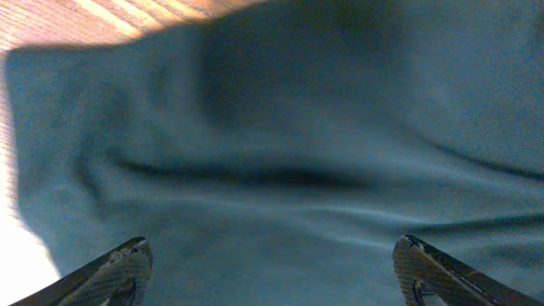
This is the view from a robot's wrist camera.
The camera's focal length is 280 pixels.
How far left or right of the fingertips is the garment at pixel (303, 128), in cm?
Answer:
2.4 to the right
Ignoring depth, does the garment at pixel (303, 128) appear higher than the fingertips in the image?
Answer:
yes
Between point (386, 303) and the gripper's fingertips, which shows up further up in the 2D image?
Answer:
the gripper's fingertips
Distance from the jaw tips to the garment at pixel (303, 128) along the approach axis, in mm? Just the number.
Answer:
142
